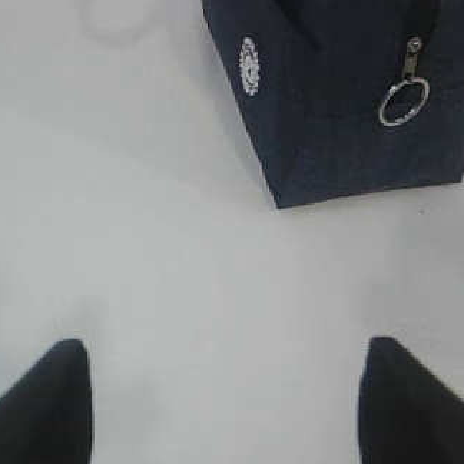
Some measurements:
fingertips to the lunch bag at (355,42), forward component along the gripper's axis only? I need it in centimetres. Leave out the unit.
26.1
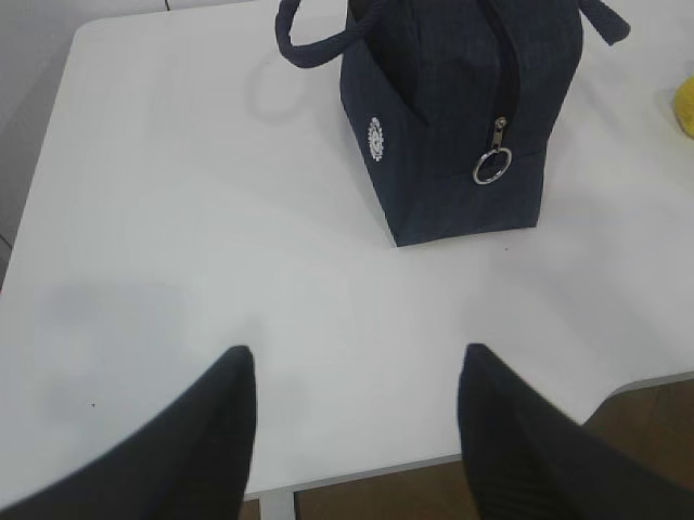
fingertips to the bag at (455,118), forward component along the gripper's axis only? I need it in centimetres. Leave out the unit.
26.0
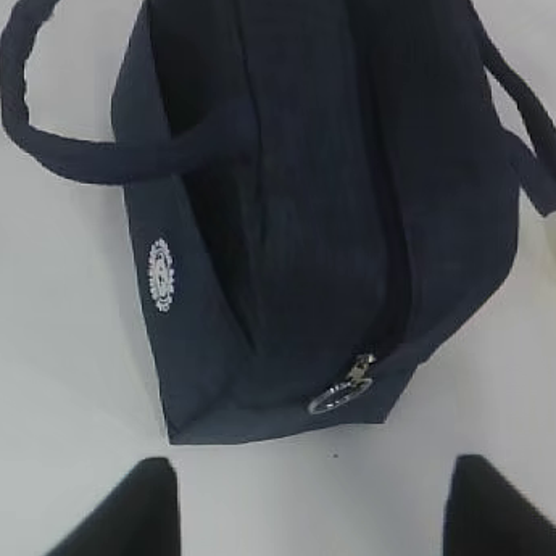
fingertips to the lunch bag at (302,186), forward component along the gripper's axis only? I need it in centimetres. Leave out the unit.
18.3
